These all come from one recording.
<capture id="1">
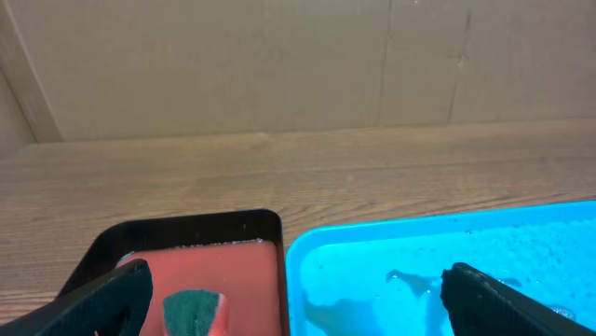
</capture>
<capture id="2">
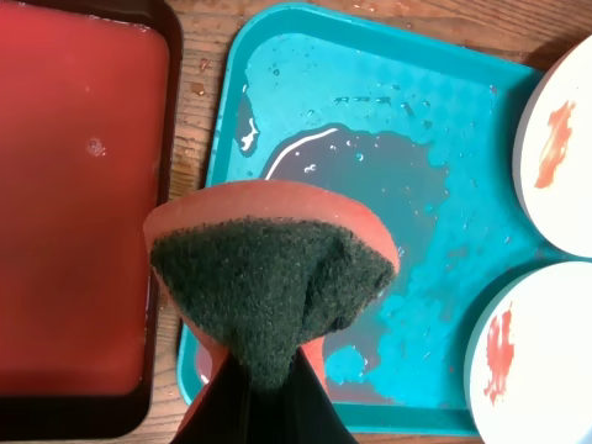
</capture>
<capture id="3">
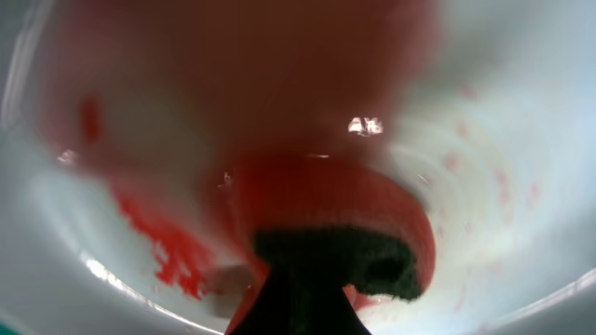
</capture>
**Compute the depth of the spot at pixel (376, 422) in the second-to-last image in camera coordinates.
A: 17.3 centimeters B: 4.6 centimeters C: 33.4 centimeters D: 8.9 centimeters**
C

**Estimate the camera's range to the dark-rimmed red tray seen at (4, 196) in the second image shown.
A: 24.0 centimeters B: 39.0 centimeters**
A

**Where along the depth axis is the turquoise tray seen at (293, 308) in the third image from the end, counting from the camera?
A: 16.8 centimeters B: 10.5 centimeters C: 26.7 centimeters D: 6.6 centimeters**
C

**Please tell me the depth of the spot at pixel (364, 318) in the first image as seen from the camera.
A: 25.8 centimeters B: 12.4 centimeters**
A

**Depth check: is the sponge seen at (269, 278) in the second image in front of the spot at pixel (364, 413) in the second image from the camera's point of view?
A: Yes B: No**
A

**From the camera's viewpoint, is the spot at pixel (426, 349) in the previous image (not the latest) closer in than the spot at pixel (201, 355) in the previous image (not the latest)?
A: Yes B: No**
B

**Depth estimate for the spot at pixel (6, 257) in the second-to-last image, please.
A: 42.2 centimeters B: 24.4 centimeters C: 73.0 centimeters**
B

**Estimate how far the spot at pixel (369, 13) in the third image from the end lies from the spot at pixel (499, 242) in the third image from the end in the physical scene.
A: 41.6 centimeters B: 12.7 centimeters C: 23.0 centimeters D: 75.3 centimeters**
A

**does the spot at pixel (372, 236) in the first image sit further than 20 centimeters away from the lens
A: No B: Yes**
B

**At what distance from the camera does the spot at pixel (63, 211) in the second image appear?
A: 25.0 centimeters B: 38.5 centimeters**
A

